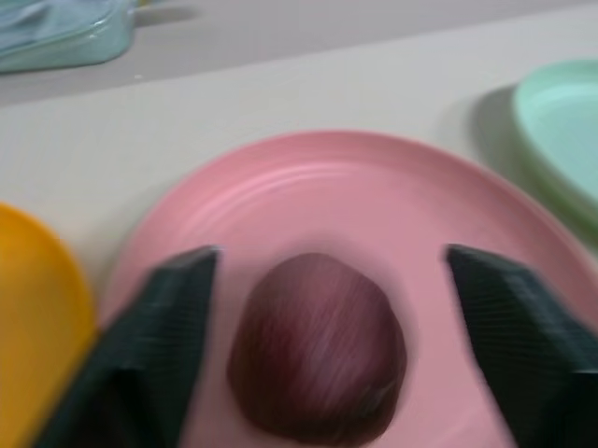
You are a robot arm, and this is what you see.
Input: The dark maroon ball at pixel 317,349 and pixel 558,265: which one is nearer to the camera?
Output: the dark maroon ball at pixel 317,349
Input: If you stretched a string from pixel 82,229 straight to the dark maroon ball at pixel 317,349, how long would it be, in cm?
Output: 14.5cm
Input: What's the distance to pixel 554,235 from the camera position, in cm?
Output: 16.5cm
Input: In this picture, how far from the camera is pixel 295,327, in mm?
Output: 103mm
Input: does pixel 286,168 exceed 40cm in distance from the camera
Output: no
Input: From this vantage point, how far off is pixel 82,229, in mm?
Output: 184mm
